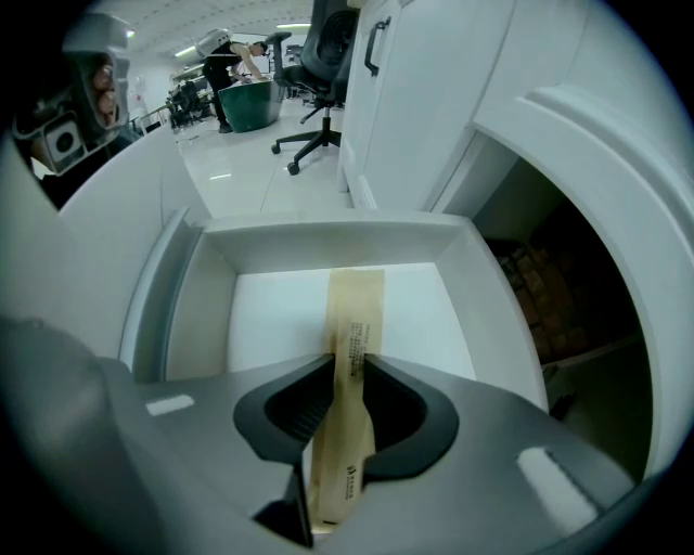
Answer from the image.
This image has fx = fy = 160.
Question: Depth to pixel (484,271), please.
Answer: 11.2 cm

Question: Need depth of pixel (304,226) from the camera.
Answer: 10.7 cm

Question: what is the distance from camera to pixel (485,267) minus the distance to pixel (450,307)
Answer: -3.3 cm

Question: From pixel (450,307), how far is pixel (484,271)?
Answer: 4.8 cm

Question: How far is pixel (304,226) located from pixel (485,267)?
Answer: 14.5 cm

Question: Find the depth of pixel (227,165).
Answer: 84.7 cm

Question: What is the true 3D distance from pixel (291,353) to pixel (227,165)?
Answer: 135.7 cm

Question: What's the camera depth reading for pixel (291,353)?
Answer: 11.5 cm

